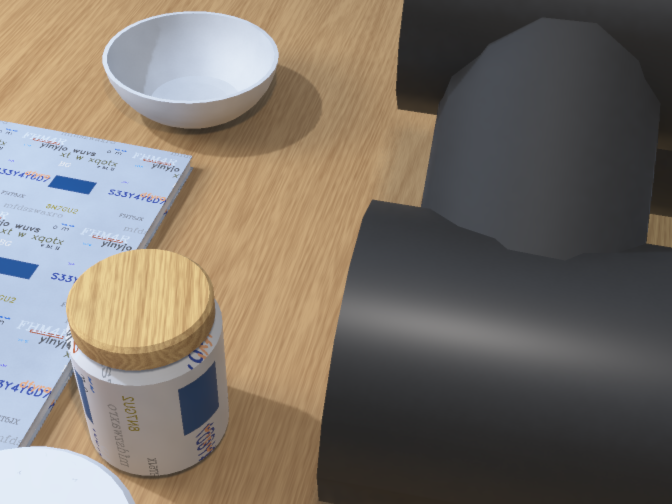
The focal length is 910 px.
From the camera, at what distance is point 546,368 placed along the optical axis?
0.770 ft

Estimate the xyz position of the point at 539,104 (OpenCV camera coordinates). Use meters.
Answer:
(0.060, -0.043, 0.265)

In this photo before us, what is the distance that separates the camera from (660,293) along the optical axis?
24.4cm

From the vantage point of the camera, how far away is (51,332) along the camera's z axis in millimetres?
502

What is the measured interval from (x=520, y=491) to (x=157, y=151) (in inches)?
17.26

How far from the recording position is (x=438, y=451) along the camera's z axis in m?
0.241

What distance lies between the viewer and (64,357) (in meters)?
0.490

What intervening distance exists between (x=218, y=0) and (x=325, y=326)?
1.293 feet

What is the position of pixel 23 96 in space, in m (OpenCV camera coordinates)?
(-0.233, -0.116, 0.683)

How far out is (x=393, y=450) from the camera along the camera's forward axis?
0.799 feet

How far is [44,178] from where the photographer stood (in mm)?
598

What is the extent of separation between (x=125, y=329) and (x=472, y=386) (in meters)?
0.201

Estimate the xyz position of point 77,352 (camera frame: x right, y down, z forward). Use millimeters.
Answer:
(-114, 45, 405)

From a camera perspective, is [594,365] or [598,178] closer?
[594,365]

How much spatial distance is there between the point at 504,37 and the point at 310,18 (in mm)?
532

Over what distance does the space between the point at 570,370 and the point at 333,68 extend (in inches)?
20.86

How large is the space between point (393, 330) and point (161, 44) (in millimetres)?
513

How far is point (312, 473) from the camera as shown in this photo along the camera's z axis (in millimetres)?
455

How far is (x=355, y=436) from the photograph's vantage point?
0.799ft
